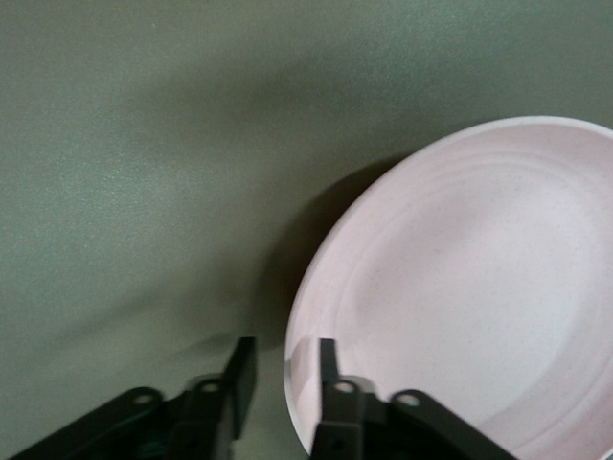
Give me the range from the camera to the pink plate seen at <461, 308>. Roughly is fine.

Approx. 179 mm.

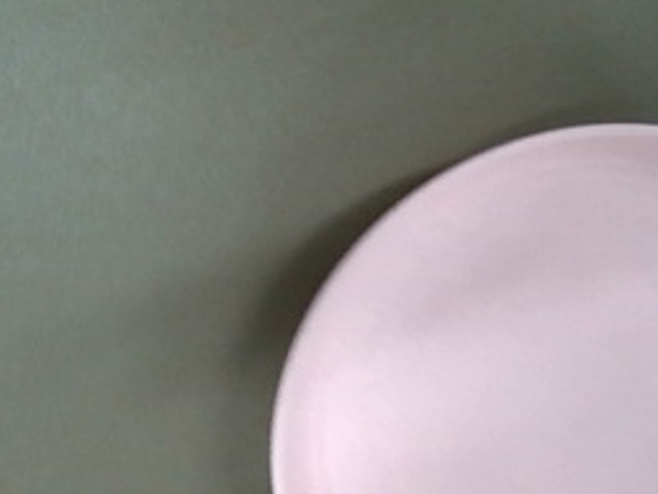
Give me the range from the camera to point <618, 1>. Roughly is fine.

Approx. 294 mm.

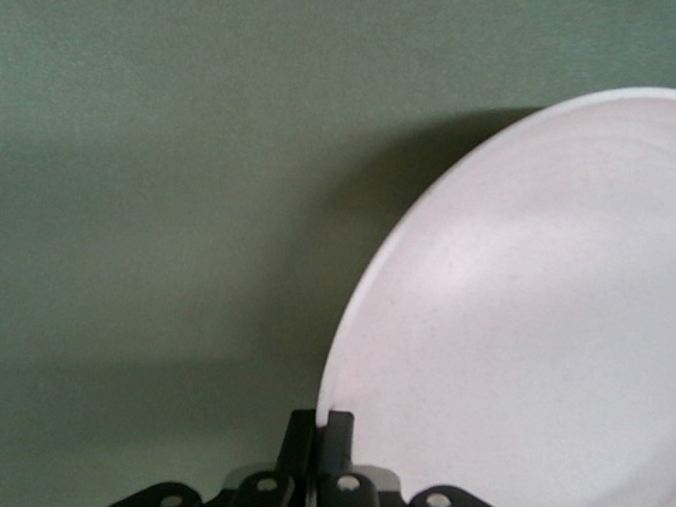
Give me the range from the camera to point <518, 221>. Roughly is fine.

Approx. 168 mm.

